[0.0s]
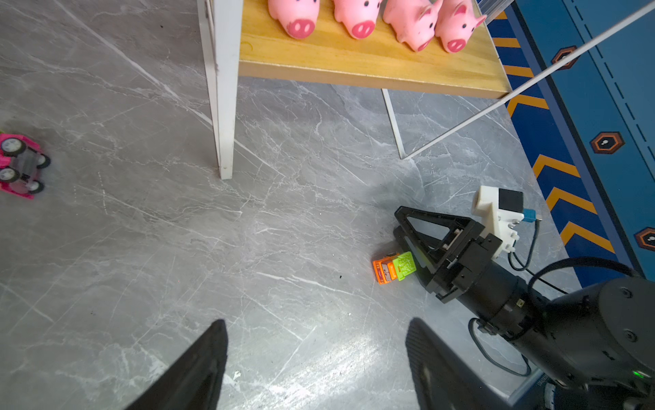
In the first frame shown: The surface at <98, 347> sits 19.4 centimetres from the camera.
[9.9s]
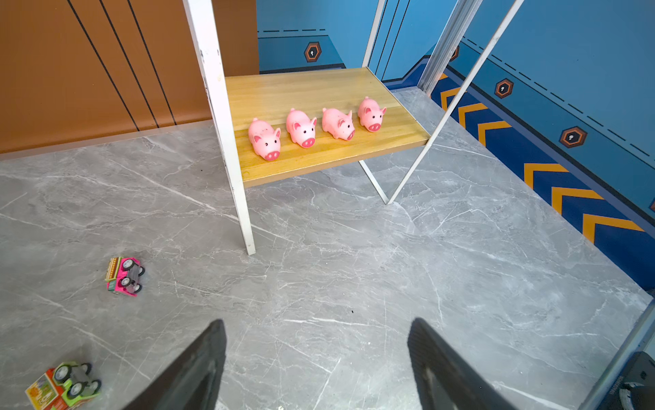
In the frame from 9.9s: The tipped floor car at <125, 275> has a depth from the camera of 30.1 centimetres.
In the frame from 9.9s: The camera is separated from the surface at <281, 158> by 27.3 centimetres.
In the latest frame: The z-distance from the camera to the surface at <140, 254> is 34.5 centimetres.
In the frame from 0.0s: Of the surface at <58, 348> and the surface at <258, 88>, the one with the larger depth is the surface at <258, 88>.
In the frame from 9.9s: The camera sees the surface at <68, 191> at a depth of 38.0 centimetres.
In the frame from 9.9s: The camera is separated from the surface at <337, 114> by 29.5 centimetres.
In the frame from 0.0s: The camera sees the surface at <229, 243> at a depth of 25.3 centimetres.
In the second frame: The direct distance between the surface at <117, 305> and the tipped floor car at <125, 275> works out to 4.1 centimetres.
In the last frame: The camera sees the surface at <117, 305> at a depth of 30.5 centimetres.
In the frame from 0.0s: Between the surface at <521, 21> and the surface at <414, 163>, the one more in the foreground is the surface at <414, 163>.
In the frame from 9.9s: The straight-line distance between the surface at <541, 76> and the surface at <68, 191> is 101.0 centimetres.
